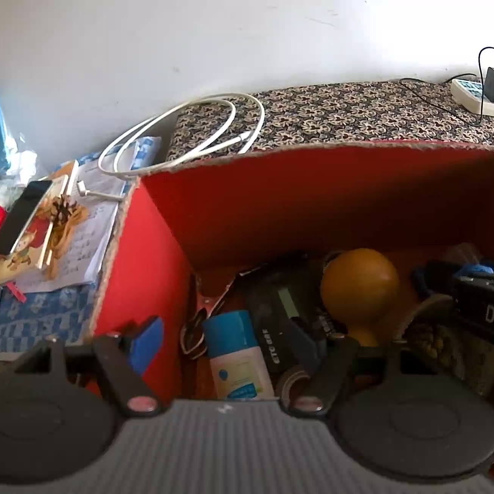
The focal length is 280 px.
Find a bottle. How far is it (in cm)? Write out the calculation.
Location: (240, 372)
Opposite edges: (210, 365), (261, 352)
Apparent span = √((261 - 210)² + (365 - 352)²) = 53 px
True span ≈ 3.8 cm
Depth = focal length × true span / apparent span = 280 × 3.8 / 53 = 20.1 cm
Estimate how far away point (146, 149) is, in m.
0.461
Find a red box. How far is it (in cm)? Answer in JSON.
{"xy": [409, 201], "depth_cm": 18.2}
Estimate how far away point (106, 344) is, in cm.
8.6
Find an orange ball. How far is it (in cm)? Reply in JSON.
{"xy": [360, 284], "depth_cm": 16.1}
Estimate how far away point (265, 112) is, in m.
0.419
